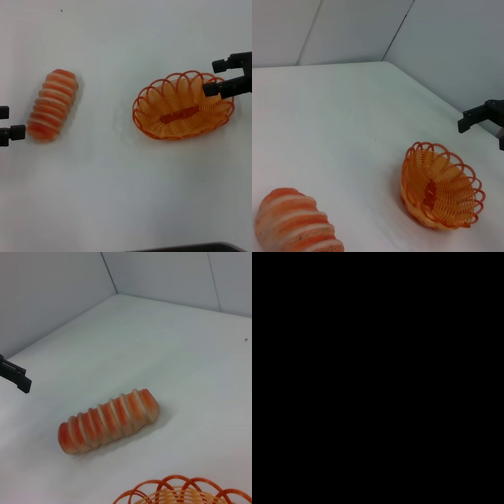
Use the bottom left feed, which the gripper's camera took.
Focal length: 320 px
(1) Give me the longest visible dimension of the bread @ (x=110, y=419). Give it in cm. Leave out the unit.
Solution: 14.1
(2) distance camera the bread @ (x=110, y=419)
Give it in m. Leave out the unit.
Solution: 0.421
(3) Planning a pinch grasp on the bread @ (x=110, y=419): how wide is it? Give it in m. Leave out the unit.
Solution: 0.055
